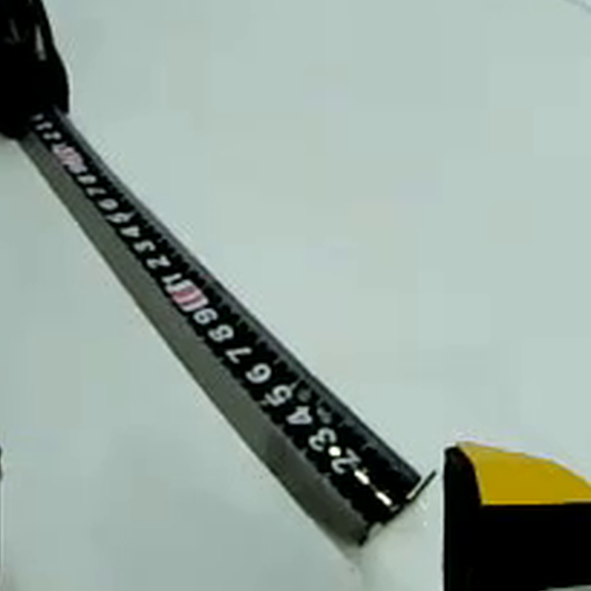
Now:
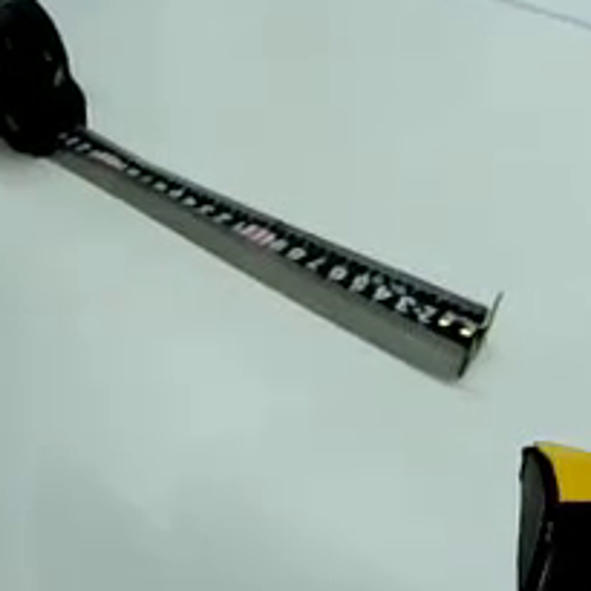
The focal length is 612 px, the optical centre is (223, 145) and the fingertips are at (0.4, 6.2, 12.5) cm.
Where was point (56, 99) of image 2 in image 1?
[37, 75]
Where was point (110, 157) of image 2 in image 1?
[74, 154]
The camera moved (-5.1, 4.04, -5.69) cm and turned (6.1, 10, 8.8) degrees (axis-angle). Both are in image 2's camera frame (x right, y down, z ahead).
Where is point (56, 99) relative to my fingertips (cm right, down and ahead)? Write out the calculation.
In image 1: (37, 75)
Lens distortion: small
Without the rotation = (37, 75) rotated by (-6.1, -10, -8.8) degrees = (-90, 177)
Shift in x = -90 - 56 = -146 px
Pixels from centre = -90 - 223 = -313 px
Depth = (focal length * move right - pixels from centre * move ahead) / shift = (612 * (-5.1) - (-313) * (-5.69)) / (-146) = (-3121.2 - 1780.97) / (-146) = -4902.17 / (-146) = 33.6 cm
Right of the camera: about -9.4 cm
Down from the camera: about -2.6 cm
From the fingertips = (right, down, depth) - fingertips = (-9.4, -2.6, 33.6) - (0.4, 6.2, 12.5) = (-9.8, -8.8, 21.1) cm
Would the fingertips close on that exact spot? no
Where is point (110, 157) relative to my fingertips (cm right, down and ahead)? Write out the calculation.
In image 1: (74, 154)
Lens distortion: small
Without the rotation = (74, 154) rotated by (-6.1, -10, -8.8) degrees = (-39, 255)
Shift in x = -39 - 110 = -149 px
Pixels from centre = -39 - 223 = -262 px
Depth = (focal length * move right - pixels from centre * move ahead) / shift = (612 * (-5.1) - (-262) * (-5.69)) / (-149) = (-3121.2 - 1490.78) / (-149) = -4611.98 / (-149) = 31.0 cm
Right of the camera = (x - centre x) * depth / focal length = (110 - 223) * 31.0 / 612 = -5.7 cm
Down from the camera = (y - centre y) * depth / focal length = (157 - 145) * 31.0 / 612 = 0.6 cm
From the fingertips = (right, down, depth) - fingertips = (-5.7, 0.6, 31.0) - (0.4, 6.2, 12.5) = (-6.1, -5.6, 18.5) cm
Would the fingertips close on that exact spot? no
